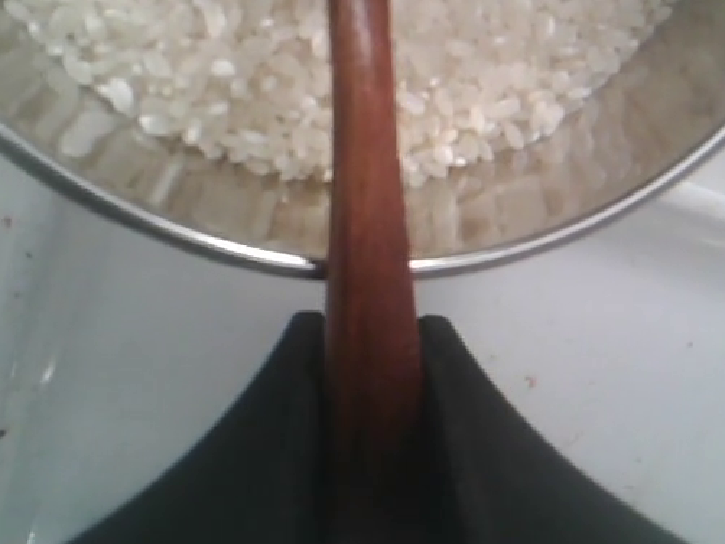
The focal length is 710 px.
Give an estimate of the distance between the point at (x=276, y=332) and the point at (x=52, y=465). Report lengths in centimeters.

6.3 cm

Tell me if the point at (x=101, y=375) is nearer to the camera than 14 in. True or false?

true

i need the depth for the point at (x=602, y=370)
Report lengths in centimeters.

About 21.2 cm from the camera.

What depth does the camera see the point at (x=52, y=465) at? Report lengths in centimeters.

About 18.2 cm.

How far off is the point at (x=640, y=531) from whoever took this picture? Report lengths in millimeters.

It's 70 mm away.

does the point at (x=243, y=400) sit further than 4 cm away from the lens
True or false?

true

